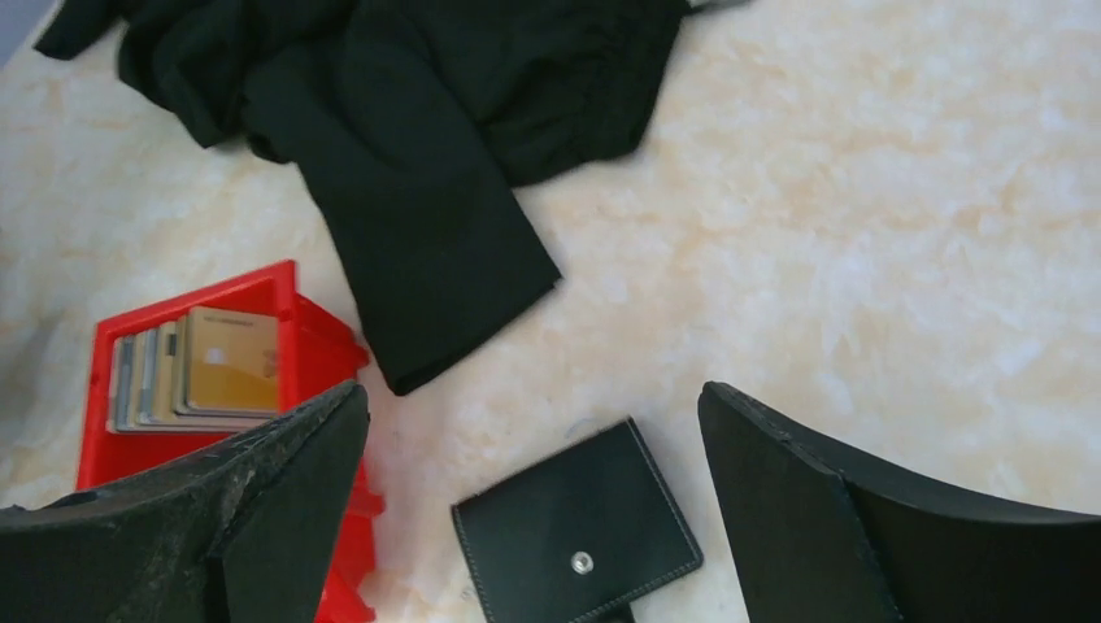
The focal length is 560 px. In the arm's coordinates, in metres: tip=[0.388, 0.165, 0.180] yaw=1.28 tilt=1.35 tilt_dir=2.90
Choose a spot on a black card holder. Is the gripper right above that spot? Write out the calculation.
Black card holder: at (575, 535)
Where the gripper would land: (599, 487)
Gap right in the image ≈ -0.012 m
Gap up in the image ≈ -0.022 m
Image right, in the arm's axes = (cos(yaw), sin(yaw)) = (cos(1.28), sin(1.28)) = (0.287, 0.958)
Image up, in the arm's axes = (-sin(yaw), cos(yaw)) = (-0.958, 0.287)
Move = gap right × image right + gap up × image up = -0.012 × (0.287, 0.958) + (-0.022) × (-0.958, 0.287) = (0.018, -0.018) m
Goal = tip + move = (0.388, 0.165) + (0.018, -0.018) = (0.406, 0.147) m
Length of the move = √(0.018² + (-0.018)²) = 0.025 m
Lined up (within 0.02 m)? 0.025 ≥ 0.02, so no
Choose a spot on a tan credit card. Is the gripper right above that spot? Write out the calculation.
Tan credit card: at (231, 357)
Where the gripper would land: (599, 487)
Gap right in the image ≈ -0.187 m
Gap up in the image ≈ 0.063 m
Image right, in the arm's axes = (cos(yaw), sin(yaw)) = (cos(1.28), sin(1.28)) = (0.287, 0.958)
Image up, in the arm's axes = (-sin(yaw), cos(yaw)) = (-0.958, 0.287)
Move = gap right × image right + gap up × image up = -0.187 × (0.287, 0.958) + 0.063 × (-0.958, 0.287) = (-0.114, -0.161) m
Goal = tip + move = (0.388, 0.165) + (-0.114, -0.161) = (0.274, 0.004) m
Length of the move = √((-0.114)² + (-0.161)²) = 0.197 m
Lined up (within 0.02 m)? 0.197 ≥ 0.02, so no
